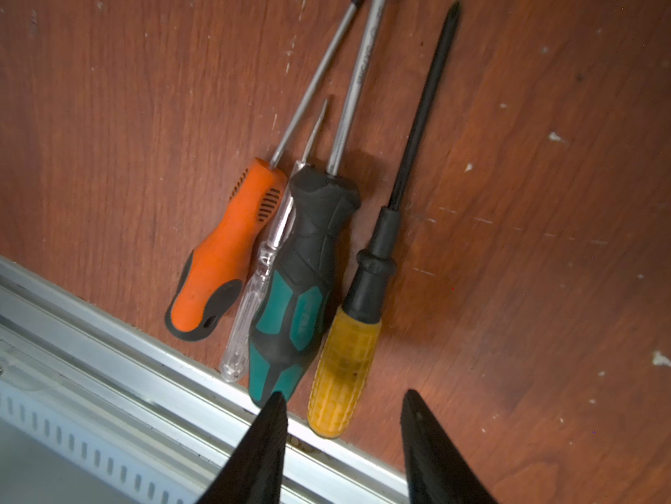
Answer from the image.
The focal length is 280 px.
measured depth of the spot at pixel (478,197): 10.2 cm.
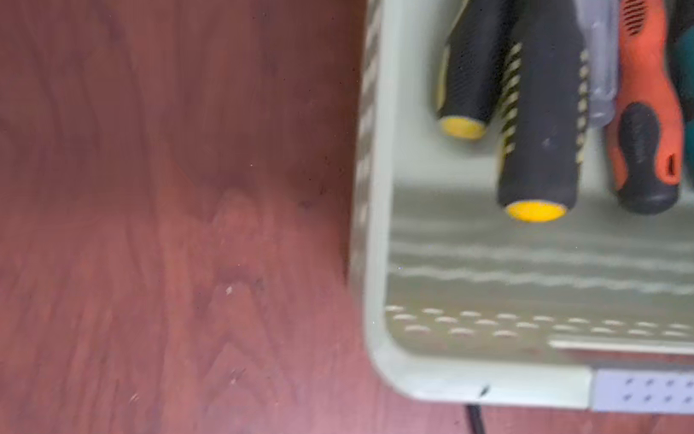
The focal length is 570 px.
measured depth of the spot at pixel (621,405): 15.9 cm.
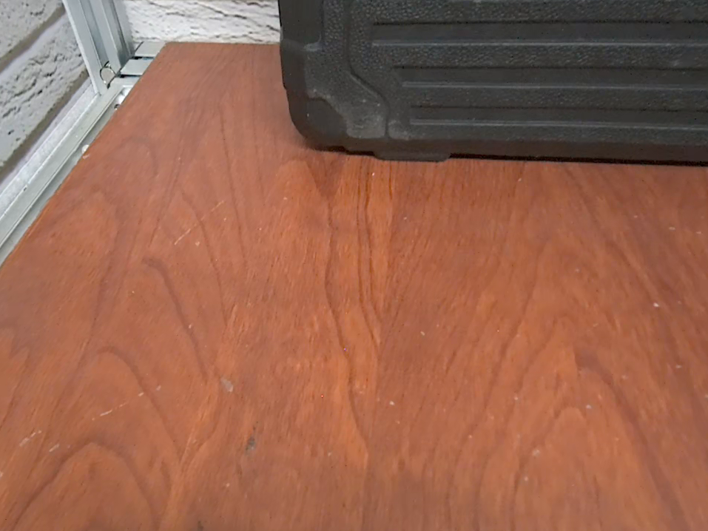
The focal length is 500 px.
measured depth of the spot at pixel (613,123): 26.6 cm.
